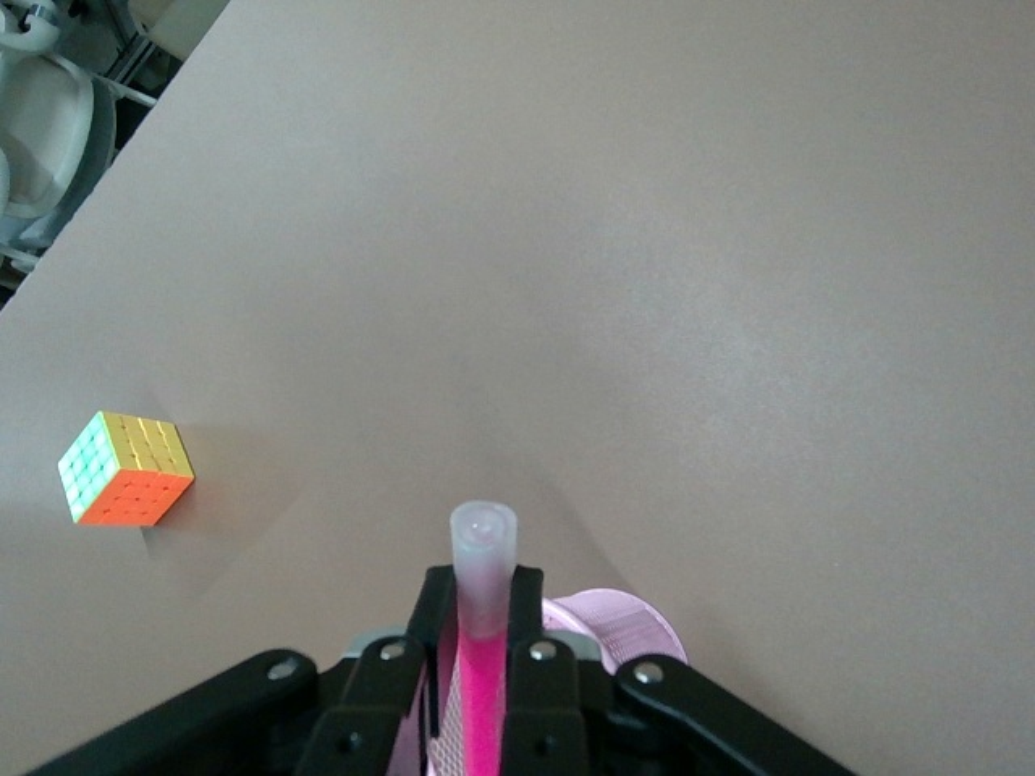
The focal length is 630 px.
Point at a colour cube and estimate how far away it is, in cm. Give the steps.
Position in the image: (123, 469)
Opposite edges: (124, 524), (127, 415)
Apparent span = √((127 − 124)² + (524 − 415)²) = 109 px
Actual span ≈ 8.1 cm
Depth = focal length × actual span ÷ apparent span = 630 × 8.1 ÷ 109 = 46.8 cm
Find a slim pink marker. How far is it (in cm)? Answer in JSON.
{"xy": [482, 526], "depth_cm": 14.4}
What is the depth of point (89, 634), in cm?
50.5
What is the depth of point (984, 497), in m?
0.246
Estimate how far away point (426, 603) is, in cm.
14.2
